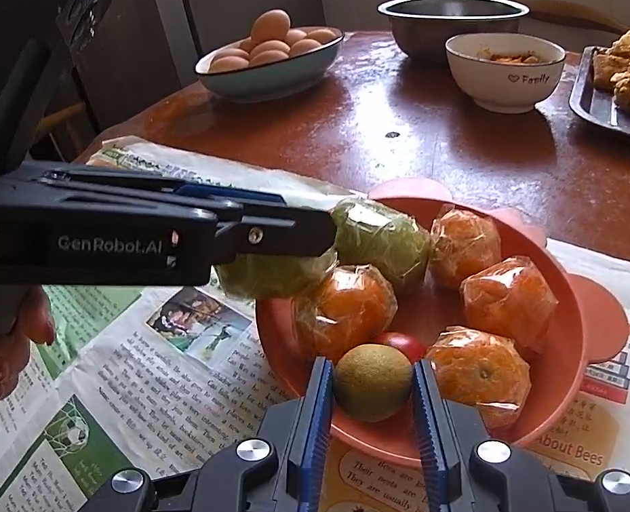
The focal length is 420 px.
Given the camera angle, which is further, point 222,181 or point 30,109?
point 222,181

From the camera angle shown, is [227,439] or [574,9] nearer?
[227,439]

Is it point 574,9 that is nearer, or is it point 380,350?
point 380,350

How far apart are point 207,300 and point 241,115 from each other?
27.2 cm

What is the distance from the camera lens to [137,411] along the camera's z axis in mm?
190

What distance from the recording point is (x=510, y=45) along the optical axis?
361 millimetres

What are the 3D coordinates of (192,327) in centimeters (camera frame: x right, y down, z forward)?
(-6.9, 3.9, 22.3)

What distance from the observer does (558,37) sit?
904mm

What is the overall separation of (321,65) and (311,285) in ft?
1.135

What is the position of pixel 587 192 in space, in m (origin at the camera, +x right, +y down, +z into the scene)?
(0.187, -0.046, 0.242)

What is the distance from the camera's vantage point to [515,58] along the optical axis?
0.351m

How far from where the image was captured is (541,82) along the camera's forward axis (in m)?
0.293

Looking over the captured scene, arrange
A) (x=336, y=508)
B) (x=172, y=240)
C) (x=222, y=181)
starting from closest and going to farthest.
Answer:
(x=172, y=240), (x=336, y=508), (x=222, y=181)

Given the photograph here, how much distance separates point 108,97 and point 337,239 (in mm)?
1093

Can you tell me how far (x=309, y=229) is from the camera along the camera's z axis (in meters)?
0.155

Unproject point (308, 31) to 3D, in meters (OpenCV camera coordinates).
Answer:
(-0.016, -0.296, 0.494)

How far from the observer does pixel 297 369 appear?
0.559 ft

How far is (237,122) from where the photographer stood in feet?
1.400

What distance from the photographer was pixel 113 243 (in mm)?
91

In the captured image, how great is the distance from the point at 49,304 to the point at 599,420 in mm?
224

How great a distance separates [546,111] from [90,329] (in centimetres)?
41.9

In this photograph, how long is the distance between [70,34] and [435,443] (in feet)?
0.533

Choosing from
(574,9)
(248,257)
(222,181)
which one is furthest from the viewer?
(574,9)
